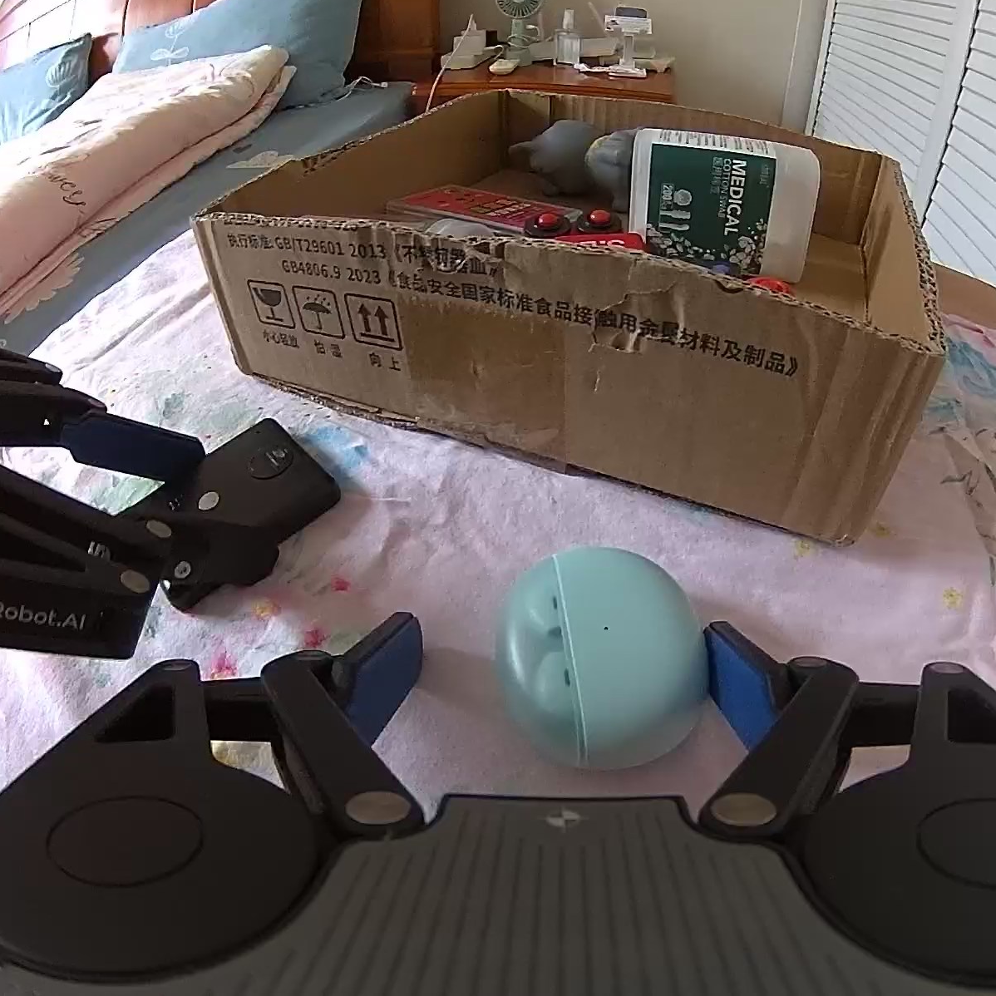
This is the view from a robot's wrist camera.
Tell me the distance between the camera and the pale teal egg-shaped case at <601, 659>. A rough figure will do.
5 in
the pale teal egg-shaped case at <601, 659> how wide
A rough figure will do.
2 in
